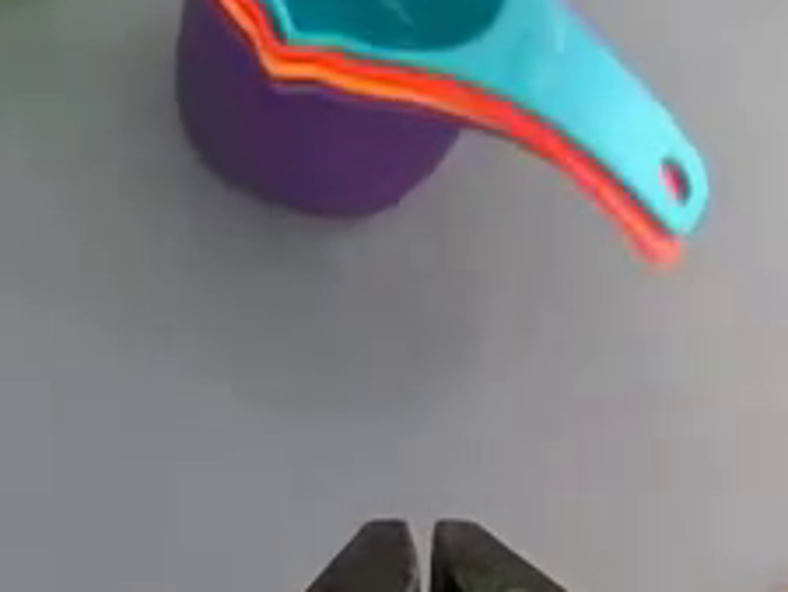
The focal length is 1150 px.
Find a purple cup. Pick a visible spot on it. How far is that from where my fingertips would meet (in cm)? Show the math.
Where the fingertips would meet: pixel (448, 586), depth: about 10.9 cm
Purple cup: pixel (323, 152), depth: about 28.3 cm
Ahead = object depth - fingertip depth = 28.3 - 10.9 = 17.4 cm
Right of the fingertips: about -1.4 cm
Down from the fingertips: about -7.7 cm
Total distance = sqrt(ahead^2 + right^2 + down^2) = sqrt(17.4^2 + (-1.4)^2 + (-7.7)^2) = 19.1 cm
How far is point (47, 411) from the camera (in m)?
0.258
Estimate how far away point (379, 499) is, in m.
0.271
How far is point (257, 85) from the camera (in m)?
0.270
